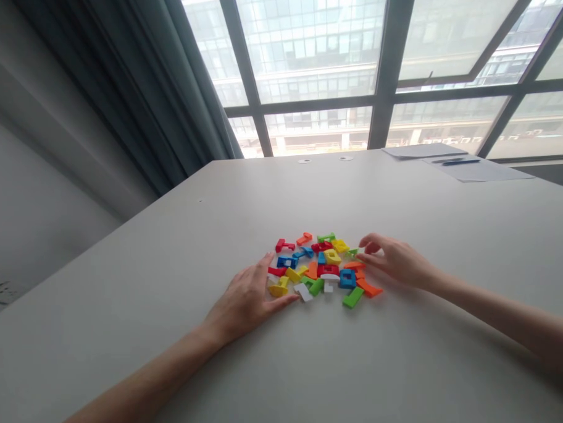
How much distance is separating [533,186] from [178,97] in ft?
5.010

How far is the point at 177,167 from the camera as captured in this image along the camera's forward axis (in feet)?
4.282

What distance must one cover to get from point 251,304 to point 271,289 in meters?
0.054

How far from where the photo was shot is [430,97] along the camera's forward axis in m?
1.040

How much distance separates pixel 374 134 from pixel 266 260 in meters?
1.378

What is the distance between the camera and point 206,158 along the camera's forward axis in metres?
1.316

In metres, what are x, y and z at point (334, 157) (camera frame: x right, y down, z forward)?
(0.258, -0.345, 0.901)

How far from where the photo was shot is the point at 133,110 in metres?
1.101

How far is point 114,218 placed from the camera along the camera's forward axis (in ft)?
4.827

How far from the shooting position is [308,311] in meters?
0.274

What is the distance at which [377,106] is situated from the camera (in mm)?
1115

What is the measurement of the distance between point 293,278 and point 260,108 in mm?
1363

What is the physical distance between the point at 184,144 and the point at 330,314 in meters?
1.341

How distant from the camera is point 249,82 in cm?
113.3

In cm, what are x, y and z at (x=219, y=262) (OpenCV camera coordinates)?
(-20.3, 22.8, 68.4)

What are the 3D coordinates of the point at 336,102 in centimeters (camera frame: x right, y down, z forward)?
(37.1, -96.1, 123.9)

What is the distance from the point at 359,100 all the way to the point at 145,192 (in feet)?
5.224

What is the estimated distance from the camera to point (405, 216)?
53.7cm
